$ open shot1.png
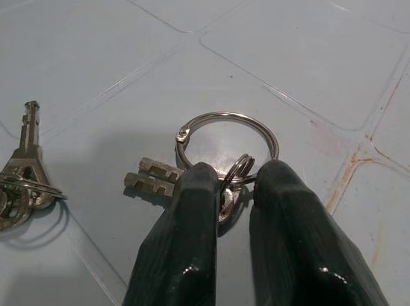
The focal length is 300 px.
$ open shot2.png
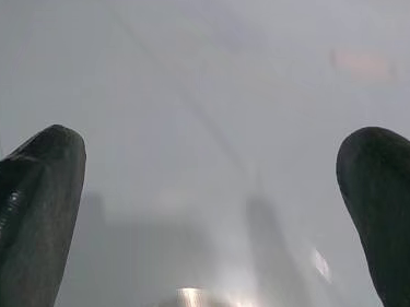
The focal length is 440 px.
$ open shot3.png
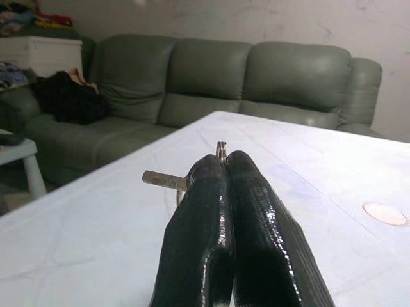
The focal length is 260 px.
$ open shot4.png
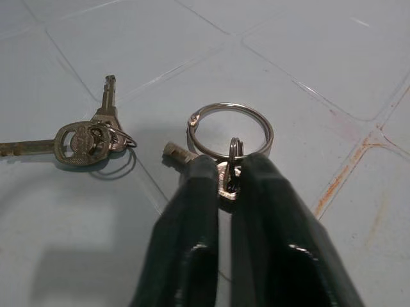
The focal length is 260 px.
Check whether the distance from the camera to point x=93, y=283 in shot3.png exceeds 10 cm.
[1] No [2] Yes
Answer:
2
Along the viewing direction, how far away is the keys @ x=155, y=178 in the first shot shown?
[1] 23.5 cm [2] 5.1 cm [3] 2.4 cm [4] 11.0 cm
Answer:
4
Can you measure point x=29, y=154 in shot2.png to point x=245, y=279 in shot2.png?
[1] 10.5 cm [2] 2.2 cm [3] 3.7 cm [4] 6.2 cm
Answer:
1
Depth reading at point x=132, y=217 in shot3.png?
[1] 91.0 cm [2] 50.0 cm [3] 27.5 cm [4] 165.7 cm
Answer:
3
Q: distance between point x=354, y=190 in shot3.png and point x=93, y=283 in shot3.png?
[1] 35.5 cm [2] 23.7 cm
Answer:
1
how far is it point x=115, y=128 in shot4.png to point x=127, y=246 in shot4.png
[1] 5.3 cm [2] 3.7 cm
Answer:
1
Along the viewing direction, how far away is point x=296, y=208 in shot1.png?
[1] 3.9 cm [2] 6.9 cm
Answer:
2
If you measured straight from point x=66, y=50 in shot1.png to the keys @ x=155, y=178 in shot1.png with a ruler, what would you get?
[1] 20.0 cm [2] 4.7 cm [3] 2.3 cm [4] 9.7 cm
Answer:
4
